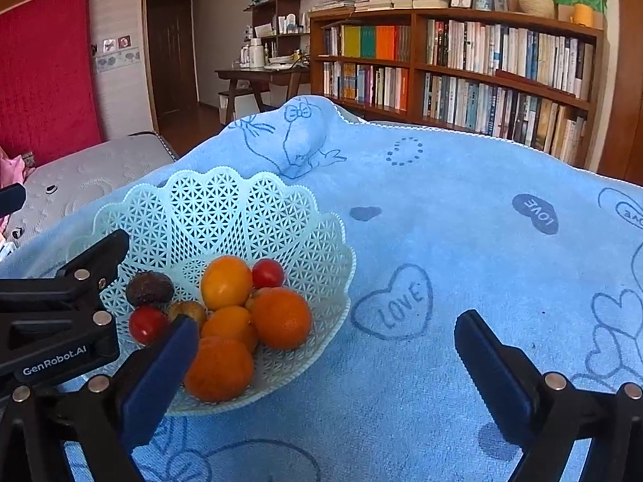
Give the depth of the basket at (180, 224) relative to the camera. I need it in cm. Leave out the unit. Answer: 27.0
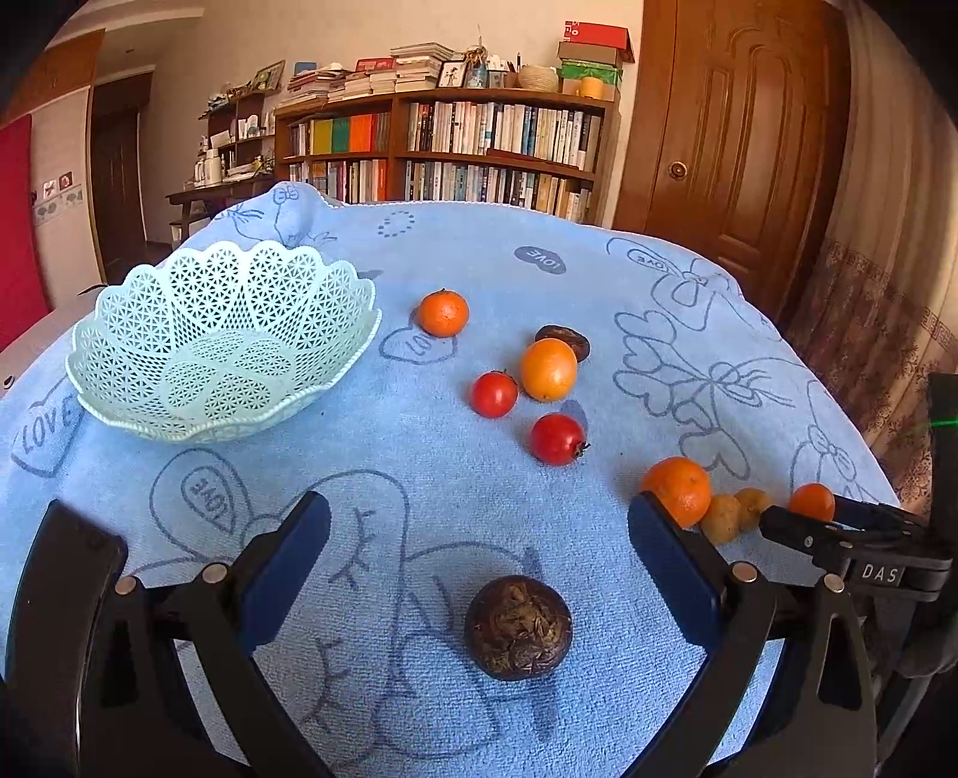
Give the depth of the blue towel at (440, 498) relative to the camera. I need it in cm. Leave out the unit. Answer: 17.5
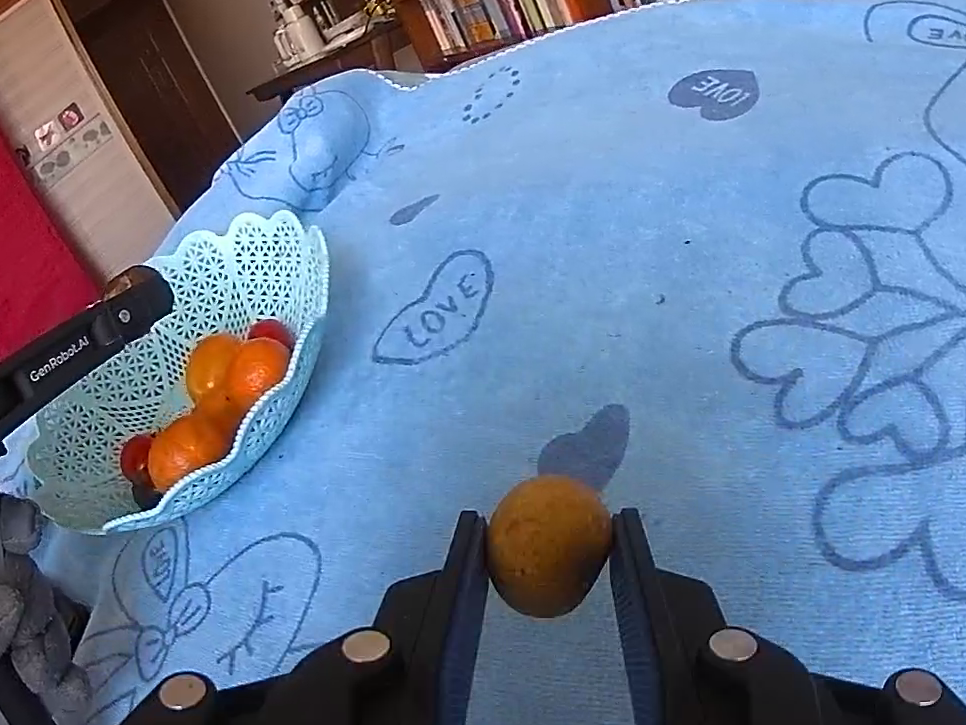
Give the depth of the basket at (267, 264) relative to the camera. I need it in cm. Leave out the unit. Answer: 34.6
